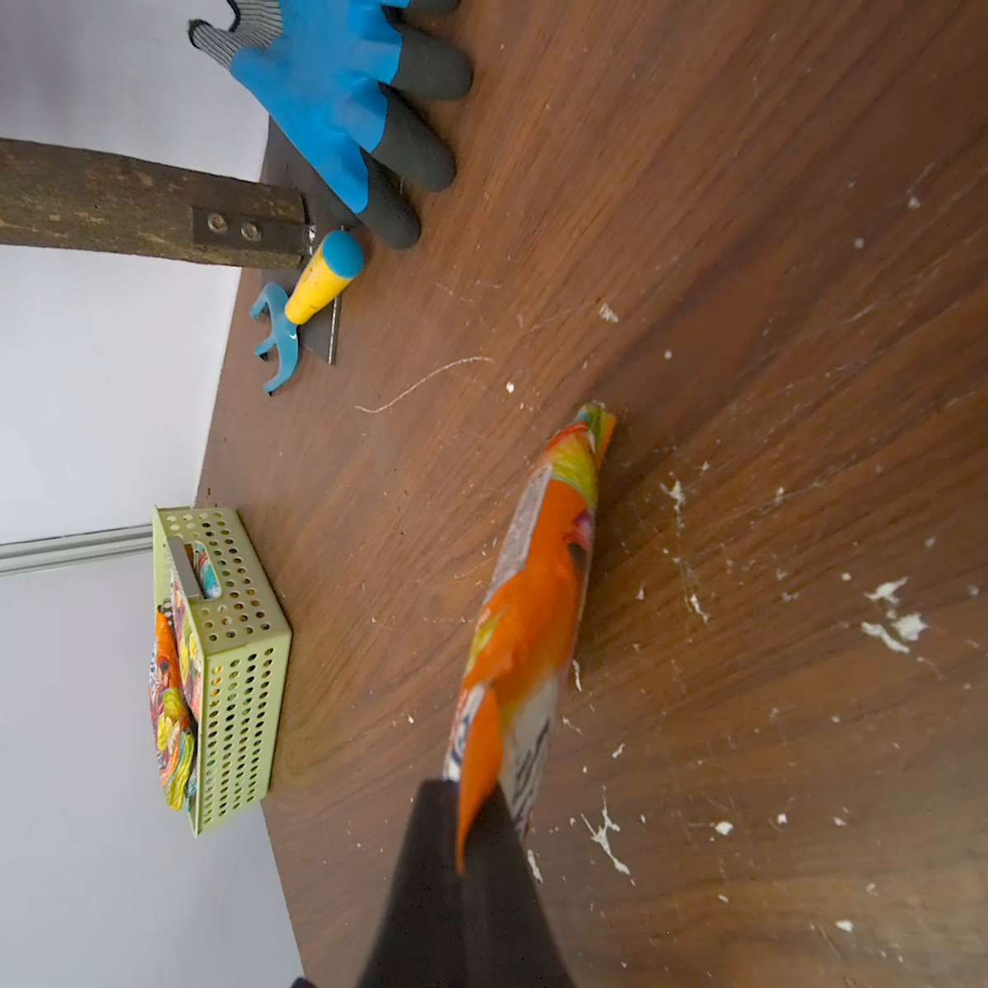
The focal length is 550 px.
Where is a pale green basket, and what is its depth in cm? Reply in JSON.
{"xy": [241, 632], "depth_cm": 50.2}
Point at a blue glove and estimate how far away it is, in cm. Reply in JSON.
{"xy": [319, 56], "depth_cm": 29.6}
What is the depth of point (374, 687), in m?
0.396
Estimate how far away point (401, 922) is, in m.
0.066
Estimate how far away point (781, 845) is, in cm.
17.7
